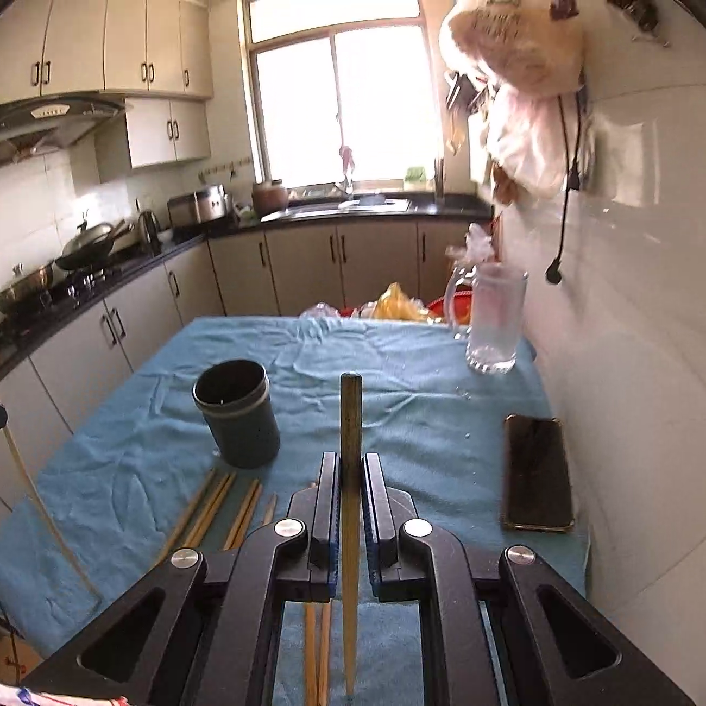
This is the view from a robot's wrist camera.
For the quickest grab of the cup, should the gripper parked at the right or left edge of the picture be used? left
To move the phone farther from the middle of the picture, which way would it have to go, right or left? right
Would a block dropped immediately to the image-right of the phone crowd the space between the phone and the cup? no
In top-left-origin pixel coordinates, would checking whether the y of the cup is below the y of the phone numerically return true? yes
